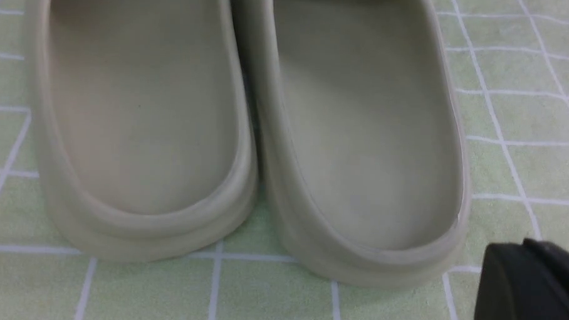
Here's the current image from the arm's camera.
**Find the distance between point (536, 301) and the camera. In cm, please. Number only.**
9.3

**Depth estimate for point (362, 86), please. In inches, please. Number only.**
11.4

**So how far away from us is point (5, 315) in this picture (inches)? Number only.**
8.2

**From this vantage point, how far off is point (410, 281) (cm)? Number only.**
21.8

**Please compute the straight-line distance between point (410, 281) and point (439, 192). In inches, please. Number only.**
1.7

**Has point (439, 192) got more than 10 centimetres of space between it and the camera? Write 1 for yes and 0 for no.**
1

